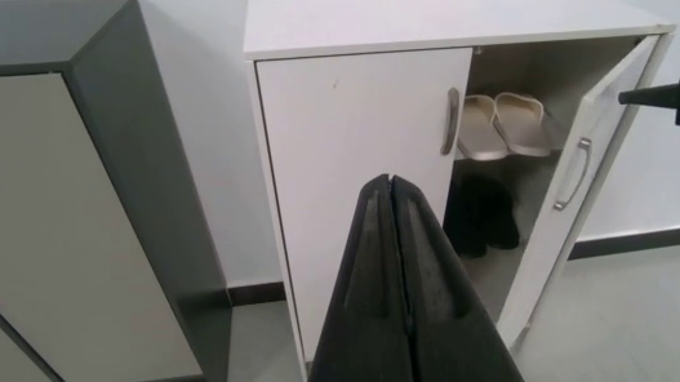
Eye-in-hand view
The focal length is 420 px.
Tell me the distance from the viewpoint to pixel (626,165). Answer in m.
0.994 m.
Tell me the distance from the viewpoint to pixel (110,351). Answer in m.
0.717 m.
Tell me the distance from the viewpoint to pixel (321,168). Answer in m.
0.552 m.
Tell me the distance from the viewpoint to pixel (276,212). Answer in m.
0.581 m.
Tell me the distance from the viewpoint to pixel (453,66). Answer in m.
0.491 m.
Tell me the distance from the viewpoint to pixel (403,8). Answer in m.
0.553 m.
